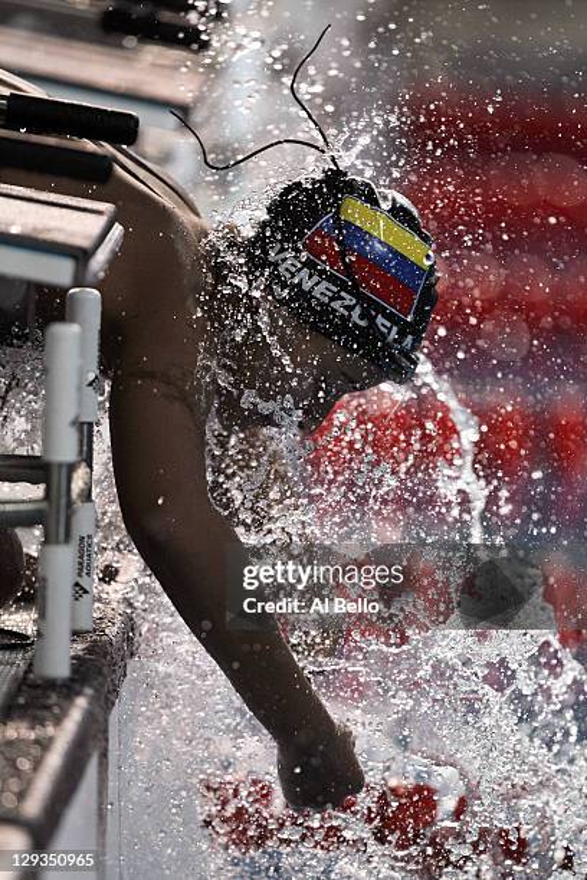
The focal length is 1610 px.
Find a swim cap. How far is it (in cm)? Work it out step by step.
Location: (350, 268)
Edges: (281, 190), (419, 345)
Span in the image = √((419 - 281)² + (345 - 190)²) = 208 px
True span ≈ 21.0 cm
Depth = focal length × true span / span in the image = 1610 × 21.0 / 208 = 162.5 cm
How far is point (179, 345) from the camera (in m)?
1.52
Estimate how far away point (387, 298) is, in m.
1.62
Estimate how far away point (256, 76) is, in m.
1.78
